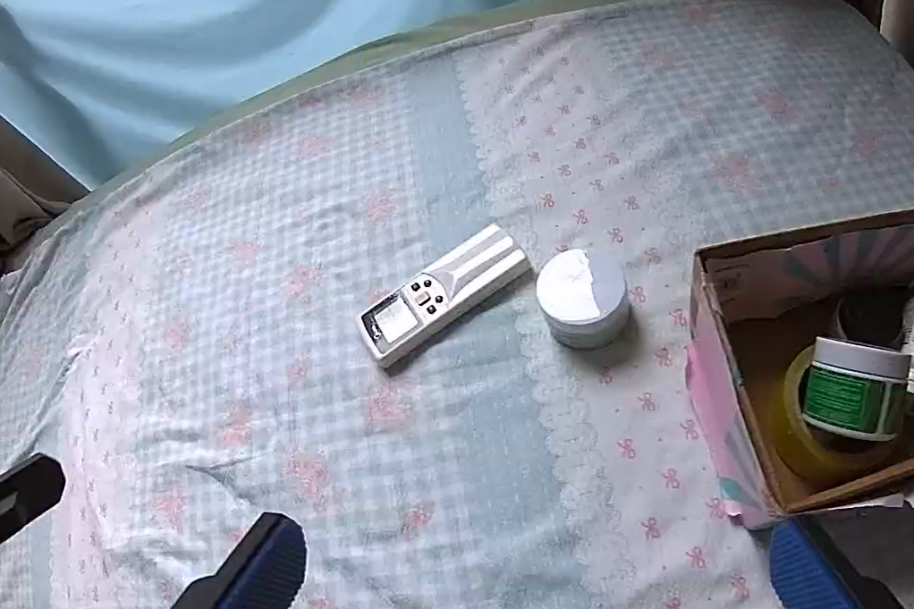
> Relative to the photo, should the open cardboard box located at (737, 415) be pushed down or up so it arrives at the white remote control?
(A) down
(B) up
(B)
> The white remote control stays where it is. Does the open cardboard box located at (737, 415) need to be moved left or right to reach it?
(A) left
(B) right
(A)
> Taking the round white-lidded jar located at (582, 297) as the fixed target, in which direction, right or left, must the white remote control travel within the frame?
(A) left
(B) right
(B)
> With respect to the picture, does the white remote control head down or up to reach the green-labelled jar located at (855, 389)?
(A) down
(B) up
(A)
